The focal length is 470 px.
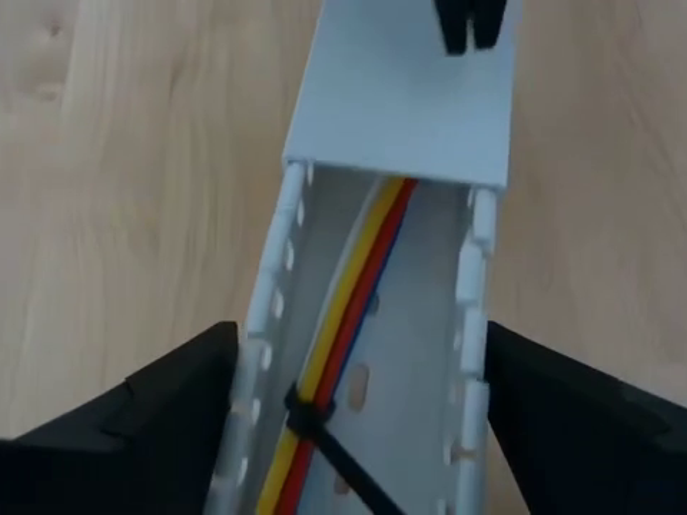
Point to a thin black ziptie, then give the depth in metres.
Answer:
(309, 417), 0.114 metres

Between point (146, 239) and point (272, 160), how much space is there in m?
0.05

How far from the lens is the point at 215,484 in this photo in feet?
0.28

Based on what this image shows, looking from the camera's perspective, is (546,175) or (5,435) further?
(546,175)

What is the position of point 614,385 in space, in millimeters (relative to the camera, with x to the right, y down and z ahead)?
(43, 21, 76)

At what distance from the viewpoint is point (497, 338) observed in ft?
0.32

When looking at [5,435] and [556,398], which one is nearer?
[556,398]

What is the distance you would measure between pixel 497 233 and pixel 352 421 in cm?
7.3

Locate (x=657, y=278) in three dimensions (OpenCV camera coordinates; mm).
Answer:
(93, 6, 142)

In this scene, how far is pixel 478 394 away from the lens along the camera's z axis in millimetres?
93

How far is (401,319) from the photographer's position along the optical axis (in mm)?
134

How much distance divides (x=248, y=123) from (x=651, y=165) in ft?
0.45

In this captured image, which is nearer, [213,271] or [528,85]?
[213,271]

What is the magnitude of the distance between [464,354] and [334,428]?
0.153 ft

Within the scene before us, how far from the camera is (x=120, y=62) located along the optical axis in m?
0.18

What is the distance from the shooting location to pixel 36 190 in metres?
0.16

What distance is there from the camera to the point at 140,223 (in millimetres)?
152

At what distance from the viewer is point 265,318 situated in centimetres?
9.7
